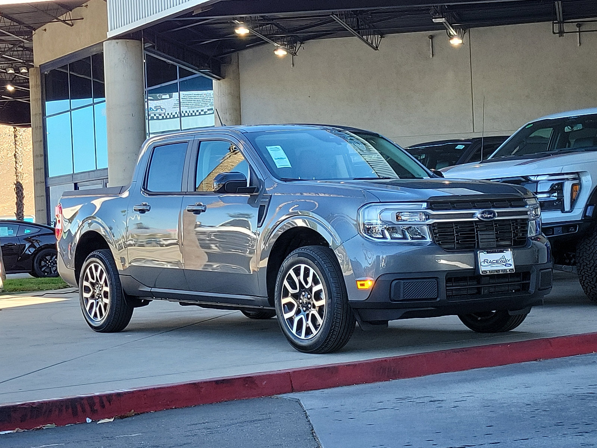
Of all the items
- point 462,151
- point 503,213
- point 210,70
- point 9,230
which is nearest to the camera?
point 503,213

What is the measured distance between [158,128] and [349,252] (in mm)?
27372

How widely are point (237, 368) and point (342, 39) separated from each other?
2511 cm

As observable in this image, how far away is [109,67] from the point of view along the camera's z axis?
83.4 feet

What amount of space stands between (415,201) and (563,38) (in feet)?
77.2

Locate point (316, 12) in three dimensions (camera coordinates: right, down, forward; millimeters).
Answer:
(477, -5567, 23703)

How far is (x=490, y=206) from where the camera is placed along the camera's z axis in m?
6.52

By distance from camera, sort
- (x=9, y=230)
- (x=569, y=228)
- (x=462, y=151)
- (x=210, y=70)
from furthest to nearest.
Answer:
(x=210, y=70) > (x=9, y=230) > (x=462, y=151) > (x=569, y=228)

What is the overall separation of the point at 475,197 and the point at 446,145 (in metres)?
7.54

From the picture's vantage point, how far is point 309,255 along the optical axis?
6574mm

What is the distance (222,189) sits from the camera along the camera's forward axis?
7.23m

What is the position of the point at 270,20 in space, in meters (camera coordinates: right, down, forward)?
(-0.87, -6.27, 27.73)

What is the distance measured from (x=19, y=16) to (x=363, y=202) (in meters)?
28.9

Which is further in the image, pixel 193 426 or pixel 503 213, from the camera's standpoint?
pixel 503 213

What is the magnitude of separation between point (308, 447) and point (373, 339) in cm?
331

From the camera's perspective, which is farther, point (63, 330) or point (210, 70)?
point (210, 70)

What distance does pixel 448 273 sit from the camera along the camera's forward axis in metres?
6.23

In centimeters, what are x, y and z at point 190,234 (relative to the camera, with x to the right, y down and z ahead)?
(-93, 9, 767)

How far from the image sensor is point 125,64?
993 inches

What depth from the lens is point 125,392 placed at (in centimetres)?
551

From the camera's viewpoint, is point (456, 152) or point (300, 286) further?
point (456, 152)

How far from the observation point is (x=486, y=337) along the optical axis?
7.30 metres

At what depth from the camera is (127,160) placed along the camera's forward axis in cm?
2547
